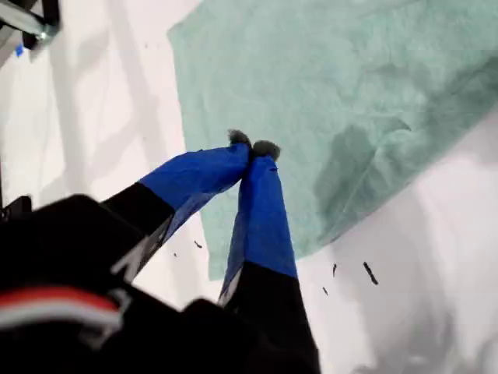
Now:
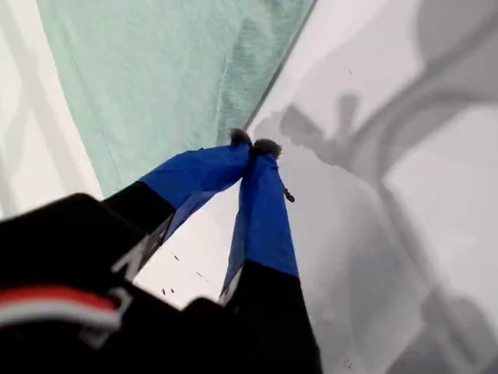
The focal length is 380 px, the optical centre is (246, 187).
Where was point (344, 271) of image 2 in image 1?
[414, 345]
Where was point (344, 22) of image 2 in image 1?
[466, 190]
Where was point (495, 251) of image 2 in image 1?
out of view
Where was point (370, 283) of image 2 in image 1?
[433, 359]
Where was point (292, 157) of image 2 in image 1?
[397, 256]
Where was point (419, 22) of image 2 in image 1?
out of view
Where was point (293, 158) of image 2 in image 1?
[398, 258]
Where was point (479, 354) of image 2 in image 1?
out of view
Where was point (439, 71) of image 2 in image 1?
out of view
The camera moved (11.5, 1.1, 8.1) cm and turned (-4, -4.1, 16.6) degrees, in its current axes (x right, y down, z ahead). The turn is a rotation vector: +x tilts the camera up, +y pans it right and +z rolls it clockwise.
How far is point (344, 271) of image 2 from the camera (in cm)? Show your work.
Match in image 1: (414, 345)
Lens distortion: small
Without the rotation = (414, 345) rotated by (4, 4.1, -16.6) degrees = (479, 262)
Shift in x = 479 - 344 = 135 px
Pixels from centre = 479 - 246 = 233 px
Depth = (focal length · move right - pixels from centre · move ahead) / shift = (380 · 11.5 - 233 · 8.1) / 135 = (4370 - 1887.3) / 135 = 2482.7 / 135 = 18.4 cm
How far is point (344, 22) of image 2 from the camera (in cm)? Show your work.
Match in image 1: (466, 190)
Lens distortion: small
Without the rotation = (466, 190) rotated by (4, 4.1, -16.6) degrees = (493, 93)
Shift in x = 493 - 344 = 149 px
Pixels from centre = 493 - 246 = 247 px
Depth = (focal length · move right - pixels from centre · move ahead) / shift = (380 · 11.5 - 247 · 8.1) / 149 = (4370 - 2000.7) / 149 = 2369.3 / 149 = 15.9 cm
